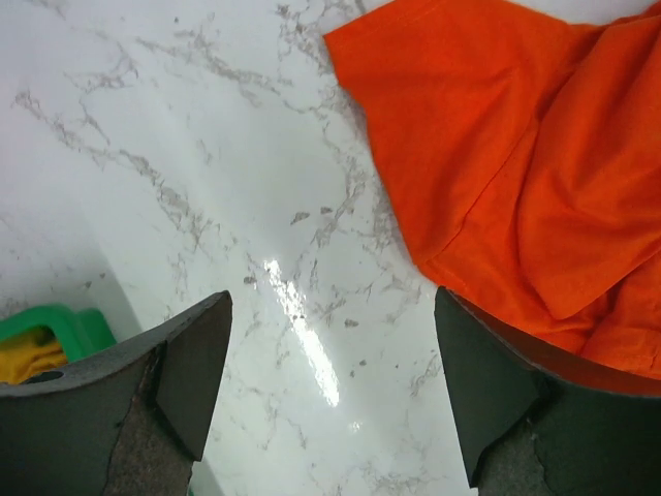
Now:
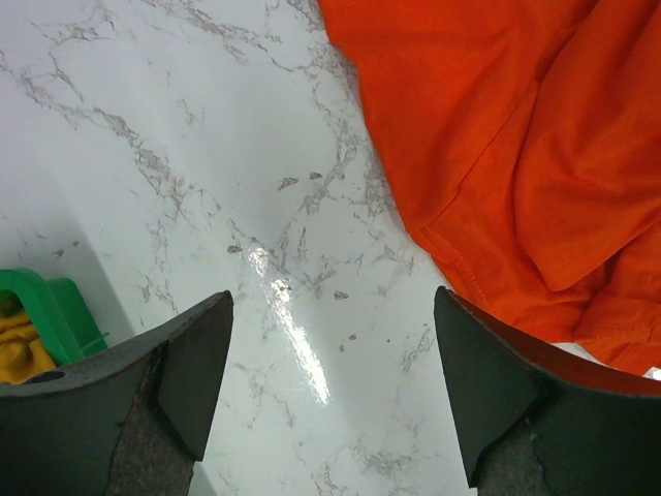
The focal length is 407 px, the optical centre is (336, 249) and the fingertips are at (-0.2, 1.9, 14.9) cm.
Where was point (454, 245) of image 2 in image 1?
[459, 276]
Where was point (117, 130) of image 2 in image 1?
[140, 170]
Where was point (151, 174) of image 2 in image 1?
[172, 210]
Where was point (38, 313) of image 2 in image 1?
[70, 346]
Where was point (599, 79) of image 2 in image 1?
[597, 117]
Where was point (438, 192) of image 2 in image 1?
[443, 225]
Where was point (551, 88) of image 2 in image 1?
[551, 125]
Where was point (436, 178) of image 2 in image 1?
[441, 212]
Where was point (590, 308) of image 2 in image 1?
[593, 336]
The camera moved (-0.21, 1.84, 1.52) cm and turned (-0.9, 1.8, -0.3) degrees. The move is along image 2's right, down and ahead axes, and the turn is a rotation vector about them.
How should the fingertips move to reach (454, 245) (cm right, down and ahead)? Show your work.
Same point in image 1: (459, 276)
Lens distortion: small
Corrected for the turn = (459, 276) rotated by (0.9, -1.8, 0.3) degrees = (445, 270)
Shift in y = 270 - 245 = 25 px
Pixels from centre = 270 - 249 = 21 px
Depth = (focal length * move down - pixels from centre * move ahead) / shift = (407 * 1.84 - 21 * 1.52) / 25 = (748.88 - 31.92) / 25 = 716.96 / 25 = 28.7 cm
Right of the camera = (x - centre x) * depth / focal length = (454 - 336) * 28.7 / 407 = 8.3 cm
Down from the camera = (y - centre y) * depth / focal length = (245 - 249) * 28.7 / 407 = -0.3 cm
Offset = (right, down, depth) - fingertips = (8.3, -0.3, 28.7) - (-0.2, 1.9, 14.9) = (8.5, -2.2, 13.8) cm
Is that point where the fingertips would close? no
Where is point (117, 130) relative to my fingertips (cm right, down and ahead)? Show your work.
Same point in image 1: (140, 170)
Lens distortion: small
Corrected for the turn = (140, 170) rotated by (0.9, -1.8, 0.3) degrees = (124, 161)
Shift in y = 161 - 130 = 31 px
Pixels from centre = 161 - 249 = -88 px
Depth = (focal length * move down - pixels from centre * move ahead) / shift = (407 * 1.84 - (-88) * 1.52) / 31 = (748.88 - (-133.76)) / 31 = 882.64 / 31 = 28.5 cm
Right of the camera: about -15.6 cm
Down from the camera: about -8.4 cm
Offset = (right, down, depth) - fingertips = (-15.6, -8.4, 28.5) - (-0.2, 1.9, 14.9) = (-15.4, -10.3, 13.6) cm
Is that point where the fingertips would close? no
